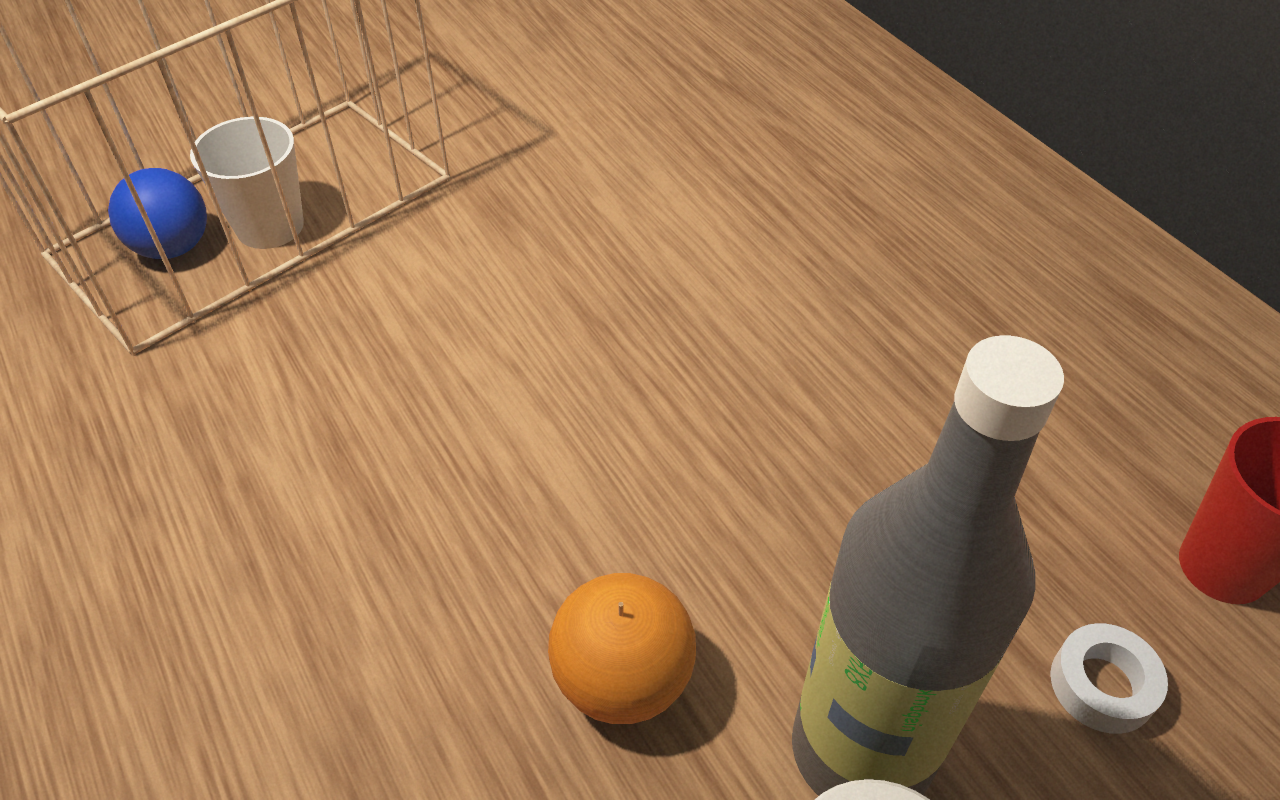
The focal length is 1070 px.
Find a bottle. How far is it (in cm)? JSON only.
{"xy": [929, 586], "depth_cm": 39.1}
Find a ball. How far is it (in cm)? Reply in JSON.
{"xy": [164, 210], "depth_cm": 76.5}
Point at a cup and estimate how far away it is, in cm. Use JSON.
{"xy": [1239, 520], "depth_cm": 56.8}
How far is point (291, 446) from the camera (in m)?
0.696
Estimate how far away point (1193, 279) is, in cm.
79.4
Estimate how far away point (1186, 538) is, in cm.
63.0
